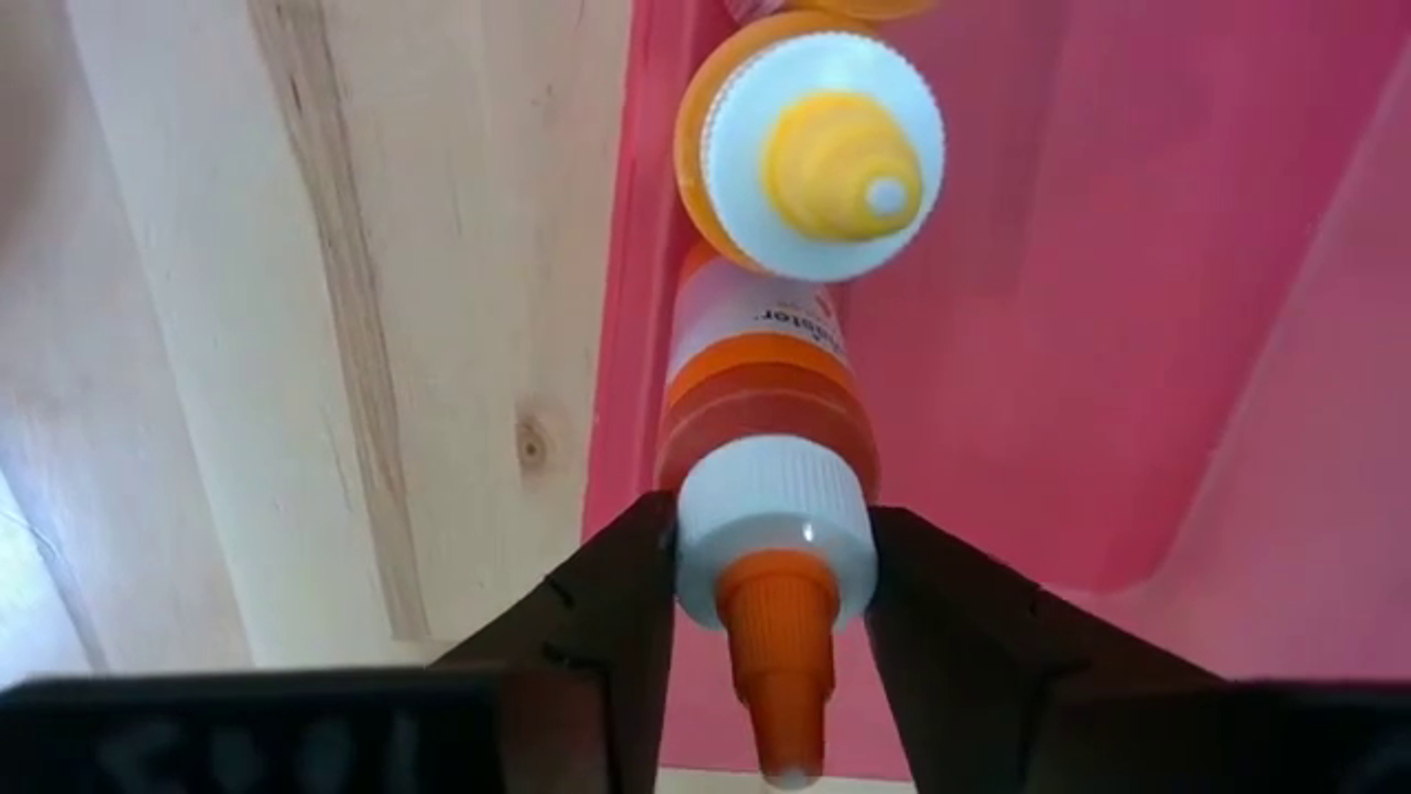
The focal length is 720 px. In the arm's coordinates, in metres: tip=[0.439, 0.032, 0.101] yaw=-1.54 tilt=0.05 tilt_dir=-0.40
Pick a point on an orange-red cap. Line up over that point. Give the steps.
Orange-red cap: pixel (777, 592)
Going straight down, the gripper lands at: (777, 528)
Offset right in the image ≈ -0.003 m
Offset up in the image ≈ 0.004 m
Image right, in the arm's axes = (cos(yaw), sin(yaw)) = (cos(-1.54), sin(-1.54)) = (0.031, -1.000)
Image up, in the arm's axes = (-sin(yaw), cos(yaw)) = (1.000, 0.031)
Move = offset right × image right + offset up × image up = -0.003 × (0.031, -1.000) + 0.004 × (1.000, 0.031) = (0.004, 0.003) m
New position = tip + move = (0.439, 0.032) + (0.004, 0.003) = (0.443, 0.035) m
Length of the move = √(0.004² + 0.003²) = 0.005 m
Already lined up (within 0.02 m)? 0.005 < 0.02, so yes
